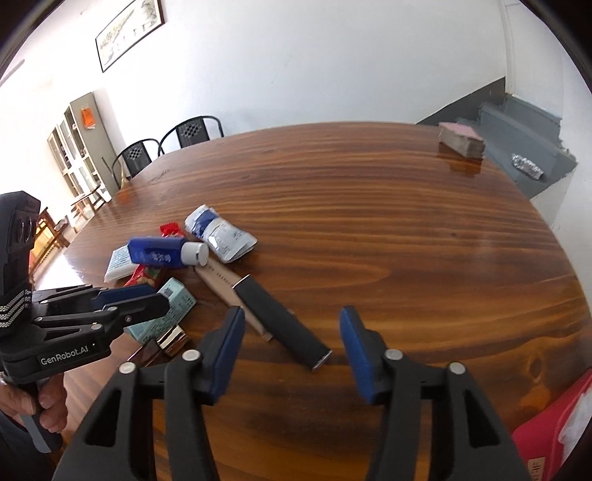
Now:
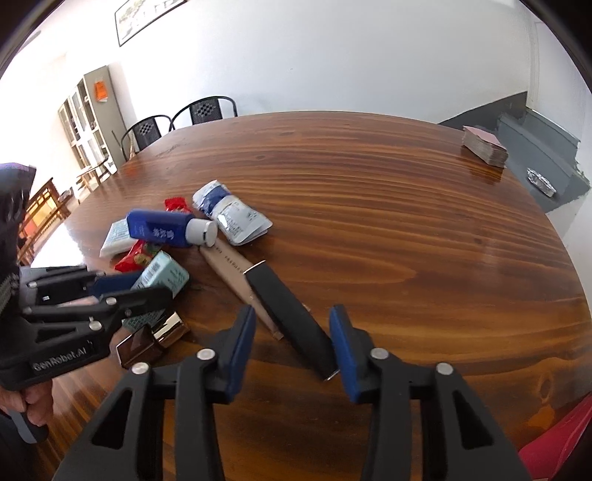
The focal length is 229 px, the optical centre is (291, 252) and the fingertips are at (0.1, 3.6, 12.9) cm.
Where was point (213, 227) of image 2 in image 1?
[204, 248]
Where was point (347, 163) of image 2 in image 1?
[328, 175]
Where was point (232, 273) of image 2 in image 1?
[224, 288]
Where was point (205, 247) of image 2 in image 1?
[199, 267]
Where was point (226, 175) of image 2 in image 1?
[215, 198]
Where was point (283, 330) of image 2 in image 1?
[272, 333]
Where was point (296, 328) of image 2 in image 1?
[283, 329]
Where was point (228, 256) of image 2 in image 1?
[219, 272]
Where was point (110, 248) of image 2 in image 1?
[113, 274]
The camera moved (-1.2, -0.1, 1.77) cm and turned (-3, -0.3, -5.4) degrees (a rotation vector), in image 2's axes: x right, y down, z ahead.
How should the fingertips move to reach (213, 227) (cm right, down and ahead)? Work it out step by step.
Same point in image 1: (204, 248)
Lens distortion: small
Without the rotation = (204, 248) rotated by (3, 0.3, 5.4) degrees = (206, 228)
Shift in x = 206 − 213 = -7 px, too small to triangulate
Depth by eye ≈ 16.9 cm
Right of the camera ≈ -6.1 cm
Down from the camera ≈ -1.9 cm
Offset = (right, down, depth) − fingertips = (-6.1, -1.9, 16.9) − (0.1, 3.6, 12.9) = (-6.2, -5.5, 4.0) cm
Would closing now pinch that exact spot? no
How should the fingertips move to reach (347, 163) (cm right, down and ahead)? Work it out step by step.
Same point in image 1: (328, 175)
Lens distortion: too large to triangulate
Depth by eye ≈ 28.3 cm
Right of the camera ≈ 7.5 cm
Down from the camera ≈ -11.9 cm
Offset = (right, down, depth) − fingertips = (7.5, -11.9, 28.3) − (0.1, 3.6, 12.9) = (7.4, -15.5, 15.4) cm
Would closing now pinch that exact spot? no
